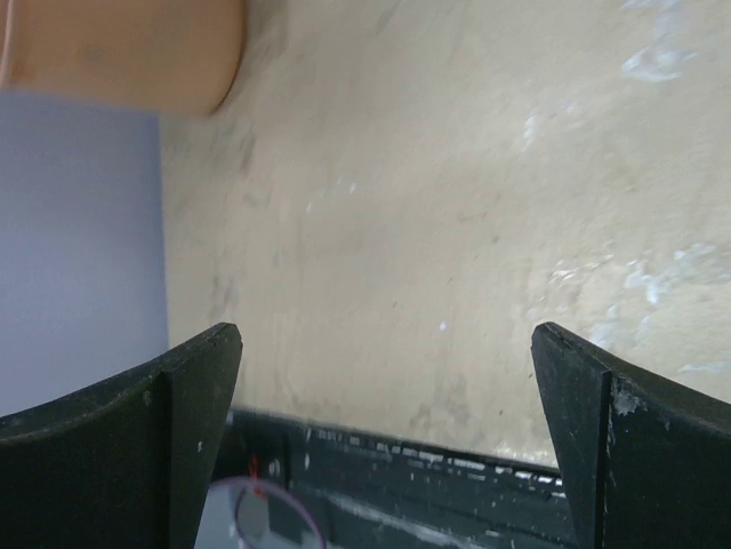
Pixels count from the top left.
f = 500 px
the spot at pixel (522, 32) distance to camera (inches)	13.3
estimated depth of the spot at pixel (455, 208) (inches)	15.1
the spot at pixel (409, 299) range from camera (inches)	16.5
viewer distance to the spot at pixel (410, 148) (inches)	16.4
